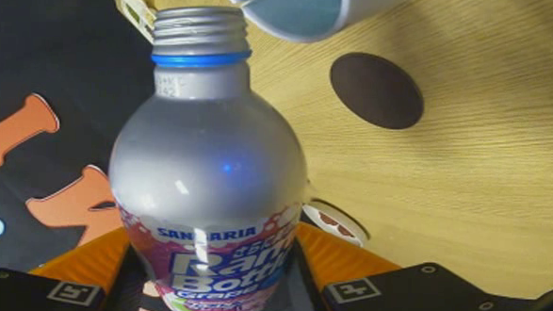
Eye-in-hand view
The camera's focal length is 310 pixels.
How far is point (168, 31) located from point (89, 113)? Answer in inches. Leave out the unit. 26
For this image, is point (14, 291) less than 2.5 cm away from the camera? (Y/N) N
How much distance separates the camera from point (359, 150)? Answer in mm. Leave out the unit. 303
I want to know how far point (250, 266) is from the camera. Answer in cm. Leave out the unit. 10
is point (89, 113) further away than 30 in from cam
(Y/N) N
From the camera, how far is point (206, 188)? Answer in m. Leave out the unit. 0.08
